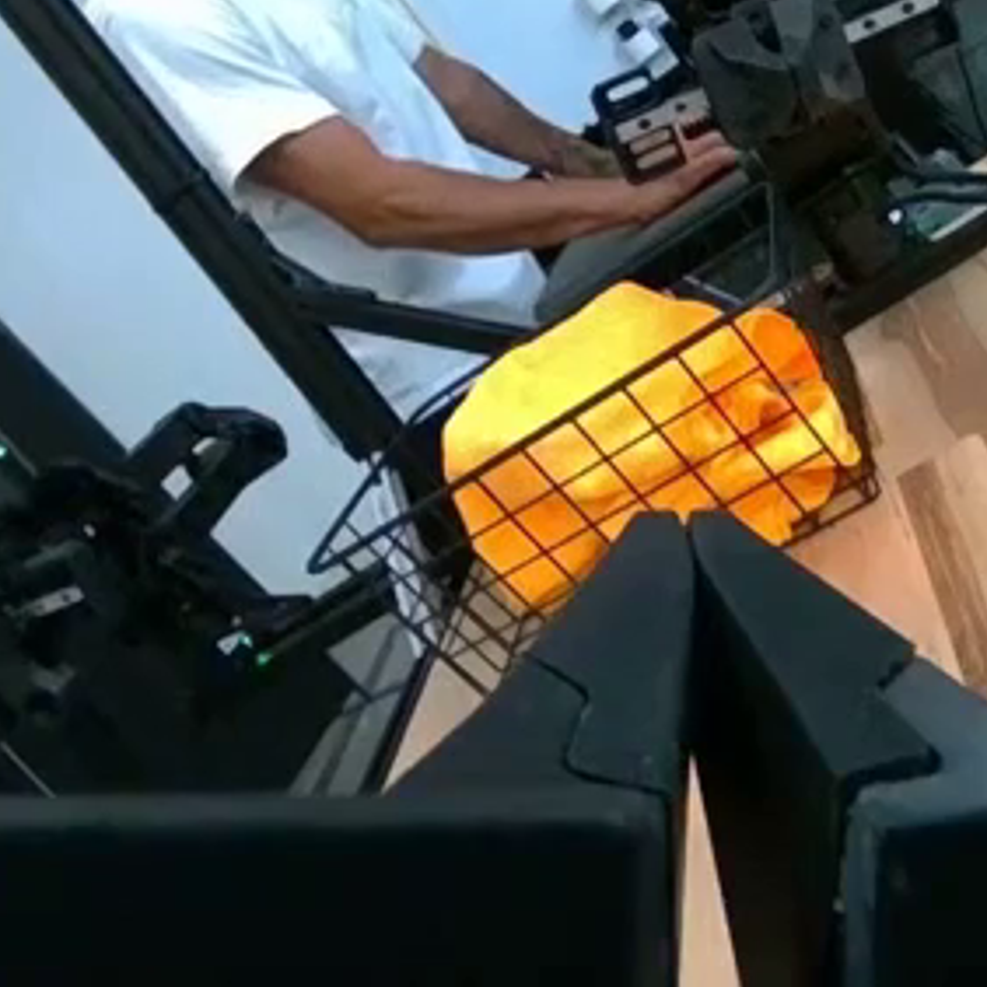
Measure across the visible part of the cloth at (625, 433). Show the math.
Actual size ≈ 17.9 cm
Edge pixels: (453, 481), (824, 379)
Size in pixels = √((824 - 453)² + (481 - 379)²) = 385 px
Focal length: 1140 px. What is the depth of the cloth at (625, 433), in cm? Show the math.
Distance = focal length × actual size / size in pixels = 1140 × 17.9 / 385 = 53.0 cm
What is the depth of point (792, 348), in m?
0.532
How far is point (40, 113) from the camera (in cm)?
290.8
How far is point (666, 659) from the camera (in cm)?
7.5
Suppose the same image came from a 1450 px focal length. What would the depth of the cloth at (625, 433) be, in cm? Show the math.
Distance = focal length × actual size / size in pixels = 1450 × 17.9 / 385 = 67.4 cm
